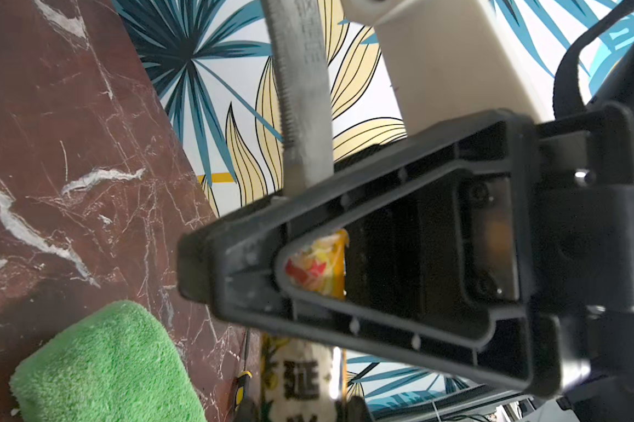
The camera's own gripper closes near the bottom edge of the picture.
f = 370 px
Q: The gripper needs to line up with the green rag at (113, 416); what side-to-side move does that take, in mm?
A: left 103 mm
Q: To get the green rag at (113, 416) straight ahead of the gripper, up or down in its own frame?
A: down
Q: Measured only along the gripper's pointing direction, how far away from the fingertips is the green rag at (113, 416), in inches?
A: 2.7 in
